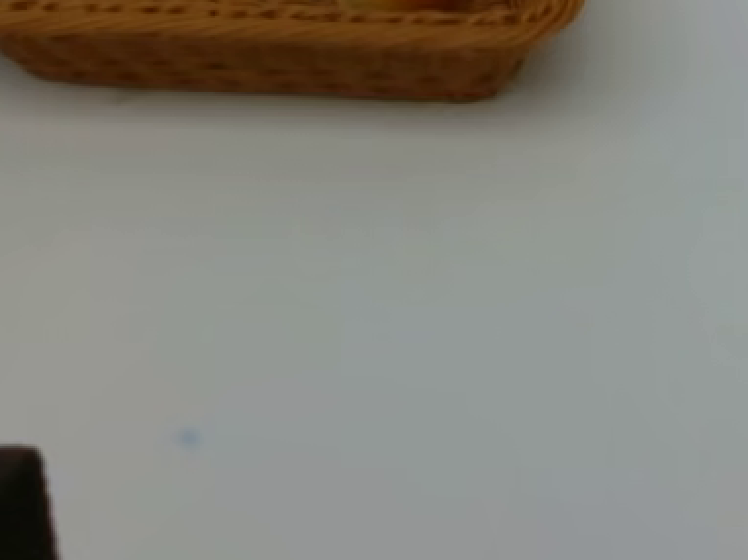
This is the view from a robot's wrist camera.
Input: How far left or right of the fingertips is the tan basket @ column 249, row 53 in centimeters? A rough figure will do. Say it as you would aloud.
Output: left by ten centimetres
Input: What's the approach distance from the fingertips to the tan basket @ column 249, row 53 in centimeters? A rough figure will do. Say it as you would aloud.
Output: forty-one centimetres
